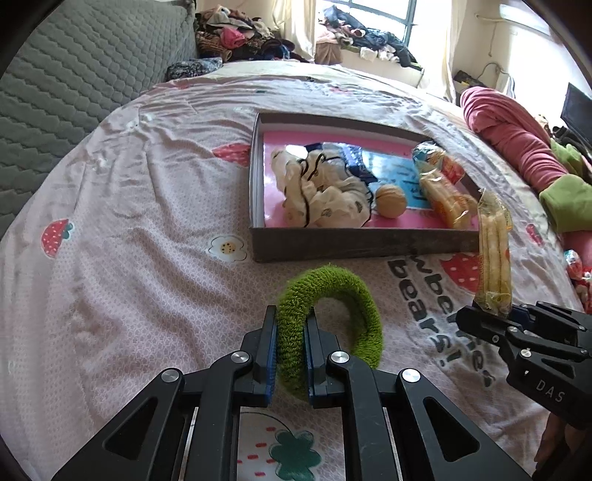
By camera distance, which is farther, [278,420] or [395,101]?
[395,101]

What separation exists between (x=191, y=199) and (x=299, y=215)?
122mm

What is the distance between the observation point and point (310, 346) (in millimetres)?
88

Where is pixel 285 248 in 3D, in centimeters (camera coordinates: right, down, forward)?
(-0.5, -0.4, 16.5)

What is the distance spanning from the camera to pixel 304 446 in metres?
0.093

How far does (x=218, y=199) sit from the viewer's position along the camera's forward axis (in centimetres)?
20.9

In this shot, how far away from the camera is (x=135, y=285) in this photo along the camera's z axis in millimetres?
139

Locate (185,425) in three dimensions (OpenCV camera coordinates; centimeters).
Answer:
(-3.7, 5.9, 5.6)

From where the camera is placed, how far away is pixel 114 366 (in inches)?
3.87

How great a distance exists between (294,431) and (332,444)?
2.4 centimetres

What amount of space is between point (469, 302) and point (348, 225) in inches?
5.43

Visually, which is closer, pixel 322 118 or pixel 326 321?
pixel 326 321

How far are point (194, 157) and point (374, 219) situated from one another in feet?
0.731

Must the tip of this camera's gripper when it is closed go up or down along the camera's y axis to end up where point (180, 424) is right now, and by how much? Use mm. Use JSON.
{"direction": "down", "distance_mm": 21}

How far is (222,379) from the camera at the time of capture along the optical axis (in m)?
0.065

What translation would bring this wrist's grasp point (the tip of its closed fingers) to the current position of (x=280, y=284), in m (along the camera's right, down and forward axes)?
(-0.008, -0.013, 0.031)

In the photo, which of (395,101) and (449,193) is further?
(395,101)

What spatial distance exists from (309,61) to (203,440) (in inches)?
90.24

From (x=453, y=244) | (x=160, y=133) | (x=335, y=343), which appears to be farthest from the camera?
(x=160, y=133)

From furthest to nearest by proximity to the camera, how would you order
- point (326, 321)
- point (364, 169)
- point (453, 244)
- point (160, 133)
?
point (160, 133) → point (364, 169) → point (453, 244) → point (326, 321)

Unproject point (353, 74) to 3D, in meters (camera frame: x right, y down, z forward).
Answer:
(0.329, -0.963, 0.919)

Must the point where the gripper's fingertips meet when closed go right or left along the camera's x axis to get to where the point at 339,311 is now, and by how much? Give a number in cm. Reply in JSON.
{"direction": "right", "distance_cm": 3.2}

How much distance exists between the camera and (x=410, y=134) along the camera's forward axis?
0.314 metres

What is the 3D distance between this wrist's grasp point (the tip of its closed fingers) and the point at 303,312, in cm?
2.5

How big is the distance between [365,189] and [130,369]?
0.237 m

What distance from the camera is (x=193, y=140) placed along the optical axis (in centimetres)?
27.1

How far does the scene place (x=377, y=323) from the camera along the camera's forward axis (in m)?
0.130
